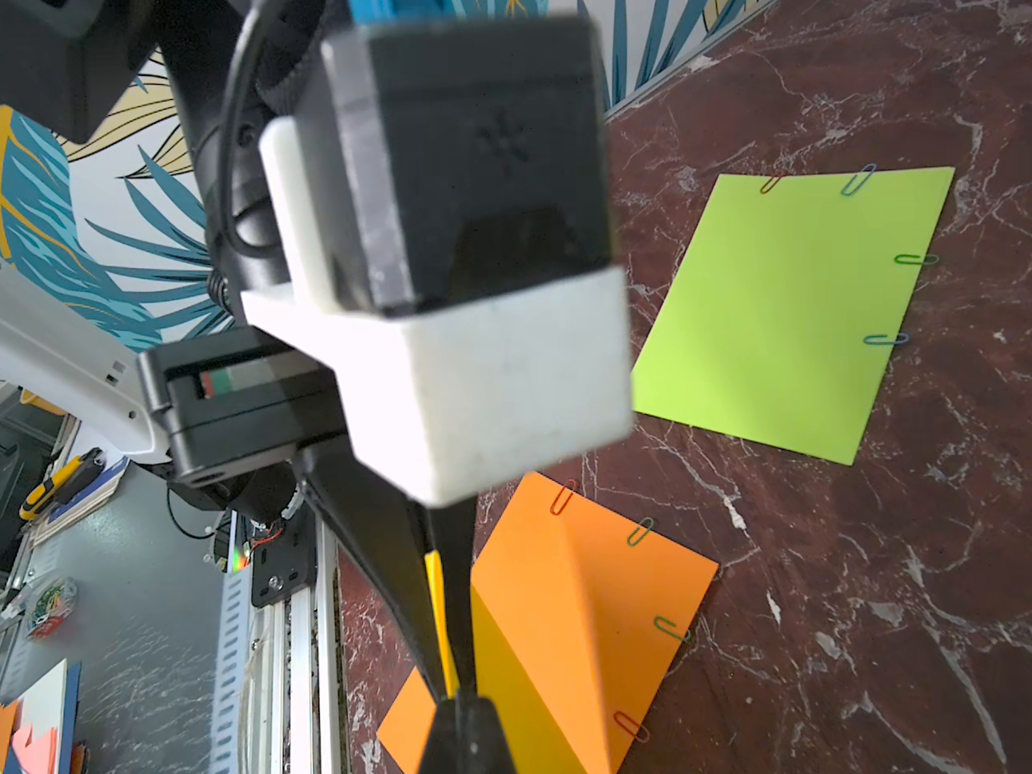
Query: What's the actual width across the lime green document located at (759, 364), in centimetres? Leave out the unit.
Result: 15.4
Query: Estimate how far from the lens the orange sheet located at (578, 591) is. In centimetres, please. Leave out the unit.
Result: 35.4
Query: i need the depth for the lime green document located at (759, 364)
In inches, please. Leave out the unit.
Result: 14.3
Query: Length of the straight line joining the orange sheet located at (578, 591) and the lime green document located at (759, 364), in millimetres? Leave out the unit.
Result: 187
